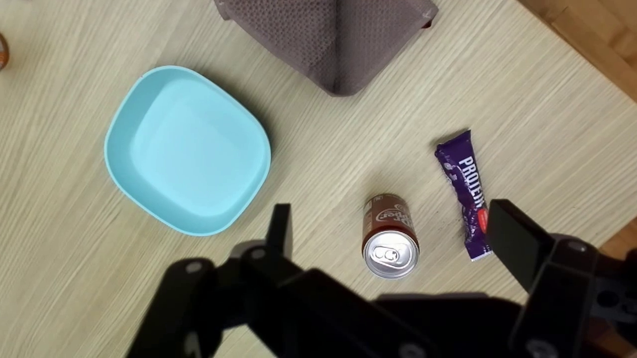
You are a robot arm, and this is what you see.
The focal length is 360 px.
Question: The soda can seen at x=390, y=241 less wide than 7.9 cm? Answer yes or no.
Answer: yes

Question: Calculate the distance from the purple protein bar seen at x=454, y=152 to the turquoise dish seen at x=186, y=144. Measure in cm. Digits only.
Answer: 32.2

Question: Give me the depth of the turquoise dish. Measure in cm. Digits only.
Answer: 45.7

